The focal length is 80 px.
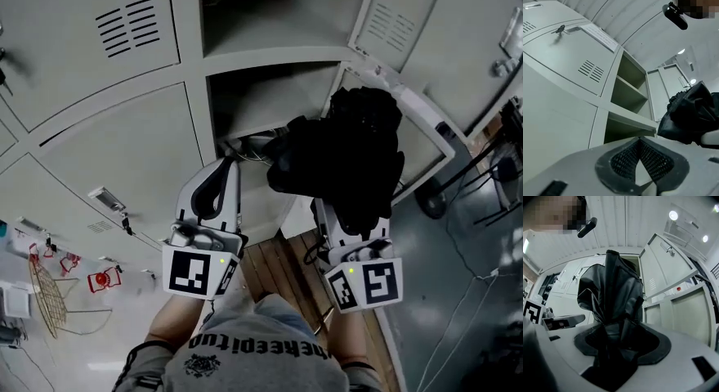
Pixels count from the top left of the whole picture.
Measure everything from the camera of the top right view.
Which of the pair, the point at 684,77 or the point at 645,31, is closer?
the point at 684,77

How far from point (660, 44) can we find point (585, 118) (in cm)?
171.4

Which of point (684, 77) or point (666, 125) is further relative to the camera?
point (684, 77)

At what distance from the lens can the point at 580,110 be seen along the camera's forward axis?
6.25 inches

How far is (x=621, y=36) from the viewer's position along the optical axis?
4.049ft

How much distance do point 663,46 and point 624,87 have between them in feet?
4.782

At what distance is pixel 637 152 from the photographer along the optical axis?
9.2 cm

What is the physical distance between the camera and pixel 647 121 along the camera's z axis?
0.291 metres

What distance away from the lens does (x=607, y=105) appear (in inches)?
8.23

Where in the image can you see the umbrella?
(693, 112)

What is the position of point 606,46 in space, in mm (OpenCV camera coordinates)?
(-78, -245, 337)

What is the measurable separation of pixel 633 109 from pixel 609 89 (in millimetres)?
358

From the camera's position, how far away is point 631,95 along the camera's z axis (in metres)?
0.490

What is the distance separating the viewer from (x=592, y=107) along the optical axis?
0.587 ft

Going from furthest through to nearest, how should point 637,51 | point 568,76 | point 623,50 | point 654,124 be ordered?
point 637,51 → point 623,50 → point 654,124 → point 568,76

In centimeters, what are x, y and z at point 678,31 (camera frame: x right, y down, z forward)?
(97.4, -125.1, 90.3)

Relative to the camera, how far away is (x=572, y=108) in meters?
0.149

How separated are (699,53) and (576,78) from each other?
5.400 metres
